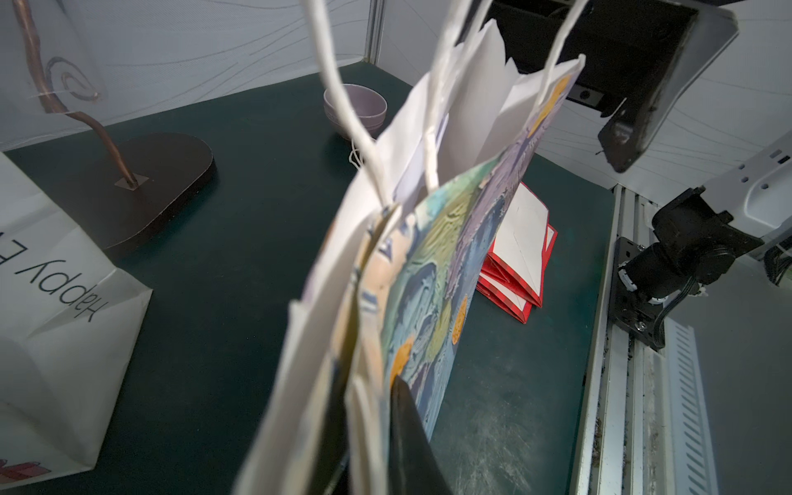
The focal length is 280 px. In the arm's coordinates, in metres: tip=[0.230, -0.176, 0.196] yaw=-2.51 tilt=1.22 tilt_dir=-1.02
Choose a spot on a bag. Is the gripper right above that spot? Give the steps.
Bag: pixel (72, 303)
Going straight down, the gripper lands at: (346, 465)
Error right in the image ≈ -0.217 m
Error up in the image ≈ 0.081 m
Image right, in the arm's axes = (cos(yaw), sin(yaw)) = (cos(-2.51), sin(-2.51)) = (-0.807, -0.590)
Image up, in the arm's axes = (-sin(yaw), cos(yaw)) = (0.590, -0.807)
Move = error right * image right + error up * image up = -0.217 * (-0.807, -0.590) + 0.081 * (0.590, -0.807) = (0.223, 0.063) m
Target = tip + move = (0.230, -0.176) + (0.223, 0.063) = (0.453, -0.113) m
Distance to move = sqrt(0.223^2 + 0.063^2) = 0.232 m
Lined up (within 0.02 m)? 0.232 >= 0.02, so no
